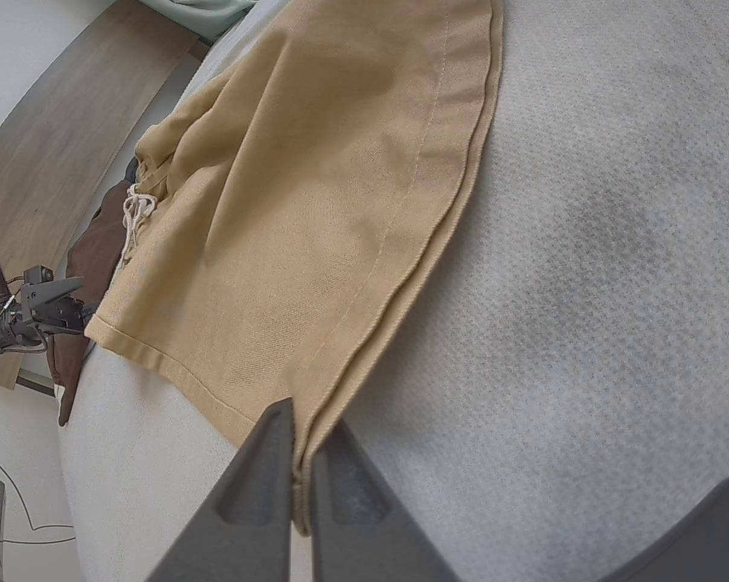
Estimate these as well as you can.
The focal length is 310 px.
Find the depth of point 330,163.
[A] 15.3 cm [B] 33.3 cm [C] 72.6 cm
[A]
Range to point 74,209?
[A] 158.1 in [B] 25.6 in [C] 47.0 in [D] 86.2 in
[B]
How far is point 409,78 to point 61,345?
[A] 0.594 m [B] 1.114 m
[A]
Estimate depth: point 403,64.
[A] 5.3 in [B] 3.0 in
[A]
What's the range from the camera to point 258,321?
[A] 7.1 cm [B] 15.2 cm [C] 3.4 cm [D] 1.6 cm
[B]
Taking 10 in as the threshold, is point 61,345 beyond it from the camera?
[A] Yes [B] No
[A]
